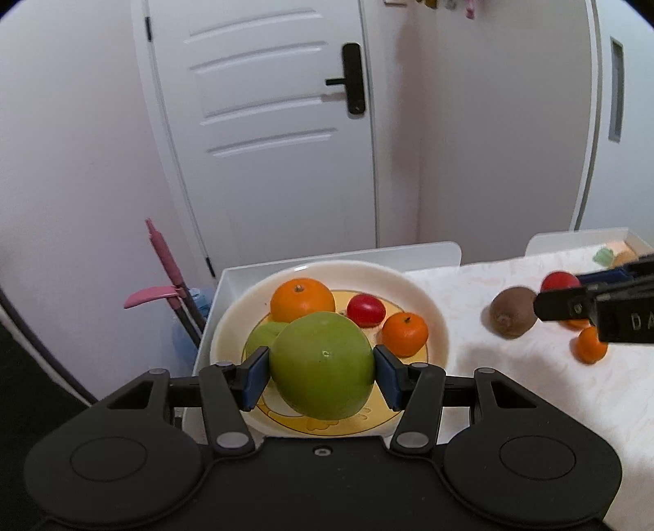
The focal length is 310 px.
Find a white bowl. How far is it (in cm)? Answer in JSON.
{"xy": [429, 305], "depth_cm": 26.4}
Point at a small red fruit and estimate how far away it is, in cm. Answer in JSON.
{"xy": [365, 310], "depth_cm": 27.3}
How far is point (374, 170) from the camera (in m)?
1.138
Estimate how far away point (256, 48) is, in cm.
81.5
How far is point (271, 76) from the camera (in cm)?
88.7
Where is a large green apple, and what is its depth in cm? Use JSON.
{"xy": [322, 363], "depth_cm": 12.2}
